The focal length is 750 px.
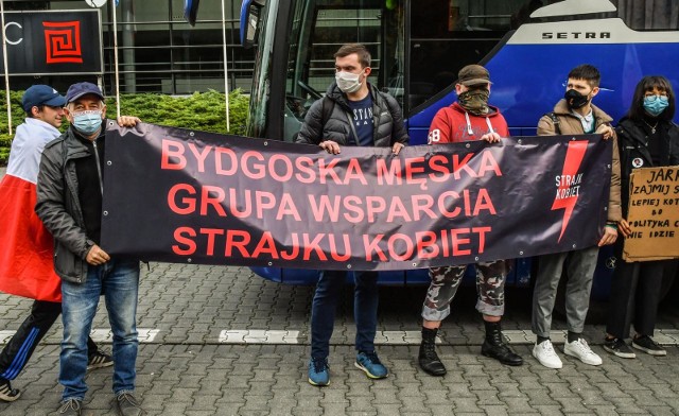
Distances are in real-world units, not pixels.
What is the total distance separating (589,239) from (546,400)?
47.8 inches

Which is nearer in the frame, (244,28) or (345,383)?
(345,383)

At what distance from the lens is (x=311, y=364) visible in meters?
4.95

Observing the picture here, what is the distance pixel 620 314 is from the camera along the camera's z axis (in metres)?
5.40

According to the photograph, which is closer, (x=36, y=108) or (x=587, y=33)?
(x=36, y=108)

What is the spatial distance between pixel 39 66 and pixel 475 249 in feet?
53.2

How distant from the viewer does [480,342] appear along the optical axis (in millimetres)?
5723

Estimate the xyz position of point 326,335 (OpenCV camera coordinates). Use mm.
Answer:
(-85, 823, 4844)

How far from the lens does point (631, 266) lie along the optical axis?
5363 millimetres

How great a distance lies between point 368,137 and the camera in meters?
4.85

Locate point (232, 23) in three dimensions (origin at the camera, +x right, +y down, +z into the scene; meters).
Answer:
(-2.91, -5.03, 20.58)

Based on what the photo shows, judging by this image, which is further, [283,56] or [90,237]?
[283,56]

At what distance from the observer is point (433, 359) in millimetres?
5121

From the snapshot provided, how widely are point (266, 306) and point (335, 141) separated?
2.44 meters

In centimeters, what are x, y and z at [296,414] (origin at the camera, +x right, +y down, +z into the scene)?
(-25, 122, 445)

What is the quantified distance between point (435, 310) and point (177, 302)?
2797 millimetres

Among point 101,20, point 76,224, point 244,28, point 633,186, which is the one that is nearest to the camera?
point 76,224

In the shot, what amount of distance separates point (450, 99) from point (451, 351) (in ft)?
6.22

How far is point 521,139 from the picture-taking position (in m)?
5.04

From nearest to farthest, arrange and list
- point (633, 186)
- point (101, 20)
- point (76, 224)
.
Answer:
point (76, 224), point (633, 186), point (101, 20)

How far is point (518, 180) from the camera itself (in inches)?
200

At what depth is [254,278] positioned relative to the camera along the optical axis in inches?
306

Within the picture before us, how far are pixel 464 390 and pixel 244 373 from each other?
4.84 ft
